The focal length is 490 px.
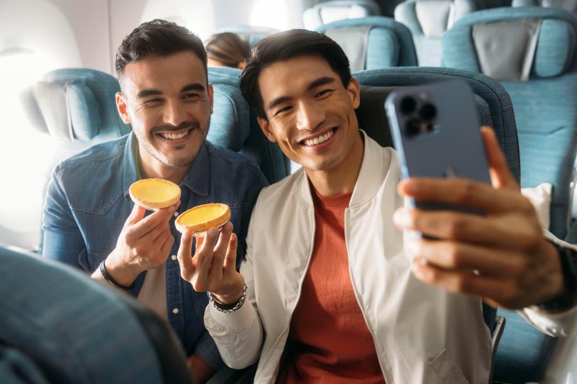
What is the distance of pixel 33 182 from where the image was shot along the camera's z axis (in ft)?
9.60

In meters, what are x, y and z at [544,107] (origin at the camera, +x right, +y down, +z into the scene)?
(1.09, -0.36, 2.08)

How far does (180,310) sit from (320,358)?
45 centimetres

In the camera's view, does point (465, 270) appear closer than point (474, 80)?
Yes

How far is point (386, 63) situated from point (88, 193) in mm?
1629

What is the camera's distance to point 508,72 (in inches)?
85.7

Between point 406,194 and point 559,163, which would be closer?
point 406,194

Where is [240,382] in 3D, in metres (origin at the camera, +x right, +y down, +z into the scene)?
(-0.13, 0.51, 1.29)

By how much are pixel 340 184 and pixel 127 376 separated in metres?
0.98

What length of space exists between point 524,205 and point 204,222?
73cm

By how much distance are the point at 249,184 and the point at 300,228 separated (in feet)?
0.96

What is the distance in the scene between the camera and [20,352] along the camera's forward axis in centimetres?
42

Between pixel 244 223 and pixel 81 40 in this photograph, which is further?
pixel 81 40

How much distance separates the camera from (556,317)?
31.5 inches

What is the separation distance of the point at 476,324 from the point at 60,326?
1004 millimetres

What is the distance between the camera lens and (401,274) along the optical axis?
1165 millimetres

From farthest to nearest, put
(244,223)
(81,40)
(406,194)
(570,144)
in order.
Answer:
(81,40) > (570,144) > (244,223) > (406,194)

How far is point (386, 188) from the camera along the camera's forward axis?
4.17 ft

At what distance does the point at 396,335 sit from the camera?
114 cm

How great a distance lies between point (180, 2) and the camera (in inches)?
145

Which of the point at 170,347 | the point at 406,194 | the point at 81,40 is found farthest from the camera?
the point at 81,40

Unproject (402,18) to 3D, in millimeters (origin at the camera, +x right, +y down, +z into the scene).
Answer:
(1308, -1990, 5578)

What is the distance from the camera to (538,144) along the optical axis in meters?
2.06
